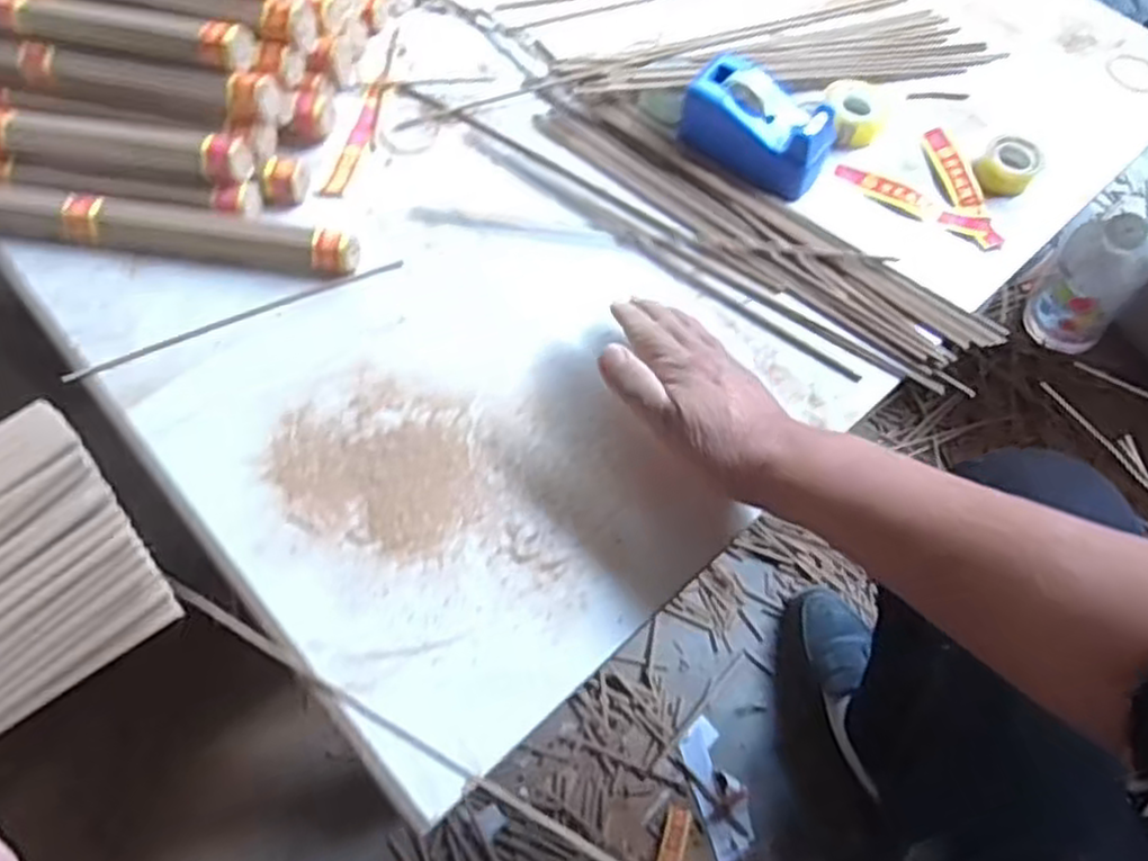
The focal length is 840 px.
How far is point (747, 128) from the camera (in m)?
0.55
